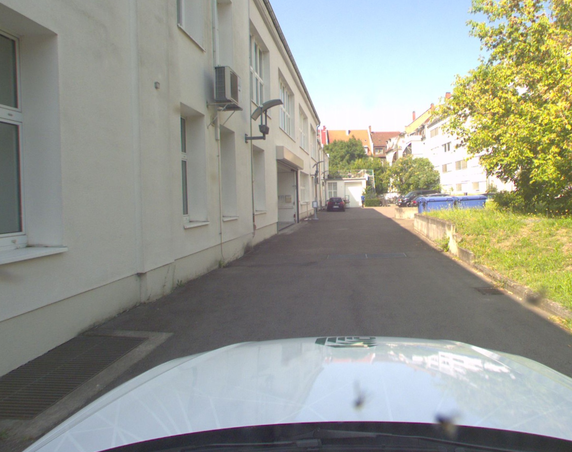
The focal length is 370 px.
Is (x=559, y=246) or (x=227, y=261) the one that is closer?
(x=559, y=246)

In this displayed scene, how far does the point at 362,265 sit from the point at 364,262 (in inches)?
11.5

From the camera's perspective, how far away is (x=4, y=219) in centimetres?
456

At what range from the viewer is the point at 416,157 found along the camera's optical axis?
56.1 m

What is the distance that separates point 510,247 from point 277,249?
6.56 m

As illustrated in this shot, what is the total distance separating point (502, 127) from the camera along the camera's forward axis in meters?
9.82

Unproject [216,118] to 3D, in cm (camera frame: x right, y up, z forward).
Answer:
(-156, 245, 867)

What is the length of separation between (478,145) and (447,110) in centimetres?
189

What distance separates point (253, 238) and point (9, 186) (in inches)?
324

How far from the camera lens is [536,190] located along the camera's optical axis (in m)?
10.6

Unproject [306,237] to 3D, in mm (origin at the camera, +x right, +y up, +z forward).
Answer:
(842, -426, 14366)

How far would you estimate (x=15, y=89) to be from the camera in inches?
173

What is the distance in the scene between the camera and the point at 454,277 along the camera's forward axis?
6.69m

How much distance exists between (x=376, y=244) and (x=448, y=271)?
4.31 m

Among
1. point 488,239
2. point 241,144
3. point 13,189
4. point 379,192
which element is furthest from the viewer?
point 379,192

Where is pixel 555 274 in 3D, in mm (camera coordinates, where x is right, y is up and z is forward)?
(4358, -786, 5488)

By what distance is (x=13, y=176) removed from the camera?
14.8 feet

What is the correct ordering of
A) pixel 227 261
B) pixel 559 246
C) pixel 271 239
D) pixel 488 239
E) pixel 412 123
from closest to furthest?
1. pixel 559 246
2. pixel 488 239
3. pixel 227 261
4. pixel 271 239
5. pixel 412 123

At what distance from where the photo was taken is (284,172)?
72.8 ft

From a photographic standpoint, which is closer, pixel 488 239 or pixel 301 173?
pixel 488 239

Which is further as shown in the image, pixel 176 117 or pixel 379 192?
pixel 379 192

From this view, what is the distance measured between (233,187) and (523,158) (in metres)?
7.73

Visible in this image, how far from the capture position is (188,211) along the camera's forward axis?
8237 millimetres
